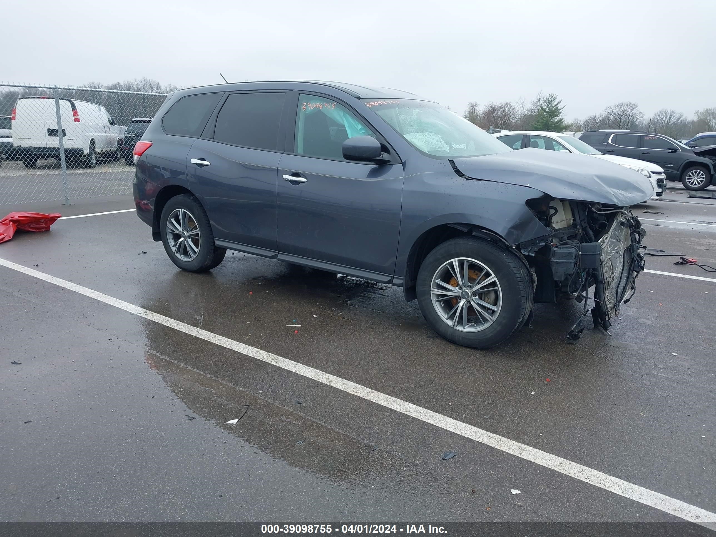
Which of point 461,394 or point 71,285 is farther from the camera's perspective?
point 71,285

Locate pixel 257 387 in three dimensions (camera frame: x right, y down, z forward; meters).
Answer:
(-0.65, 0.77, 3.70)

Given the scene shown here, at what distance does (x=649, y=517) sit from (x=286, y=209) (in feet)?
11.8

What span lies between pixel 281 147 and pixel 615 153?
15.1 metres

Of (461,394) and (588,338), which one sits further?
(588,338)

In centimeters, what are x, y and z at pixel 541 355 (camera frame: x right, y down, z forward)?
(138, 66, 429)

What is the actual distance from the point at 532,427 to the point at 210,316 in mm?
2912

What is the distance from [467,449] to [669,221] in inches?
380

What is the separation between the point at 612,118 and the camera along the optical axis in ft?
190

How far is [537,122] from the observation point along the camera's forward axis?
52.2 meters

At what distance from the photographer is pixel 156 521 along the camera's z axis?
247 centimetres

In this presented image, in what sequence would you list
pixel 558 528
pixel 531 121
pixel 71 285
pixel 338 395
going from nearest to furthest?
pixel 558 528 → pixel 338 395 → pixel 71 285 → pixel 531 121

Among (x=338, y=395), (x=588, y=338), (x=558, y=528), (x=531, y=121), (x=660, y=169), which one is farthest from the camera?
(x=531, y=121)

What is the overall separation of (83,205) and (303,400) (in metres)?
9.40

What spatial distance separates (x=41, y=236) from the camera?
8008 mm

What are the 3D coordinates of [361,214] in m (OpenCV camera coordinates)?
(0.03, -0.44, 4.61)

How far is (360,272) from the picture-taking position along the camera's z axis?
4770 millimetres

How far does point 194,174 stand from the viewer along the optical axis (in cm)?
570

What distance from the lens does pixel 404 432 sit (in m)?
3.18

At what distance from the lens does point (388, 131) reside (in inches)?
181

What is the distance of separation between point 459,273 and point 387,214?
0.73 m

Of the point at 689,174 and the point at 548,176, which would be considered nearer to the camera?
the point at 548,176

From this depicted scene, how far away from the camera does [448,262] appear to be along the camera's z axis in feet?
14.1
